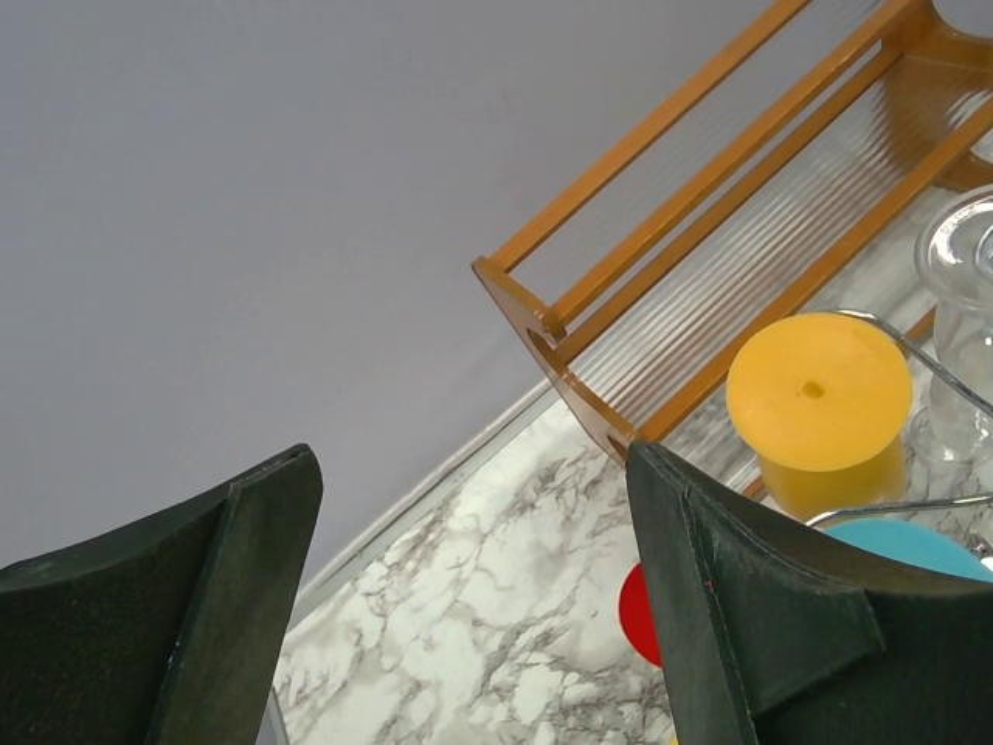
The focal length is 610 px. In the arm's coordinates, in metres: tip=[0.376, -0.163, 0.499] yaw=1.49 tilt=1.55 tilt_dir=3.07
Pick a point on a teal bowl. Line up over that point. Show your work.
Teal bowl: at (911, 544)
Going straight down, the gripper lands at: (740, 736)
Error right in the picture ≈ 0.108 m
Error up in the picture ≈ 0.010 m
Picture right, in the arm's axes = (cos(yaw), sin(yaw)) = (cos(1.49), sin(1.49)) = (0.081, 0.997)
Picture up, in the arm's axes = (-sin(yaw), cos(yaw)) = (-0.997, 0.081)
Move = error right × picture right + error up × picture up = 0.108 × (0.081, 0.997) + 0.010 × (-0.997, 0.081) = (-0.001, 0.108) m
Goal = tip + move = (0.376, -0.163) + (-0.001, 0.108) = (0.375, -0.055) m
Distance to move = √((-0.001)² + 0.108²) = 0.108 m
Lined up to begin with (within 0.02 m)? 0.108 ≥ 0.02, so no
